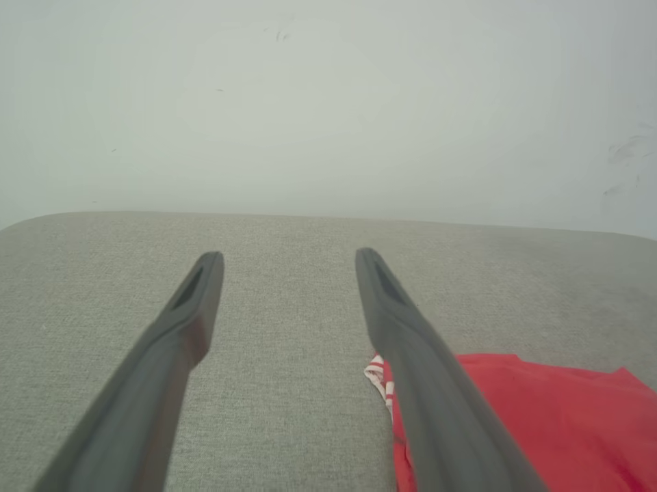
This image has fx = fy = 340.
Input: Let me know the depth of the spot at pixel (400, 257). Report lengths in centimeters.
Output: Roughly 43.0 cm.
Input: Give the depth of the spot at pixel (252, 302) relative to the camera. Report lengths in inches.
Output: 13.0 in from the camera.
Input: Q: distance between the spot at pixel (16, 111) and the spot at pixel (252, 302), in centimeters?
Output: The distance is about 65.1 cm.
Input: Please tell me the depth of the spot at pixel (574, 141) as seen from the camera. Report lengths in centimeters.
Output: Looks like 70.7 cm.
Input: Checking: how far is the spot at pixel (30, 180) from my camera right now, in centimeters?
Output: About 64.3 cm.
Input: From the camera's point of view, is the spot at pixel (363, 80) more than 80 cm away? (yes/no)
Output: No.
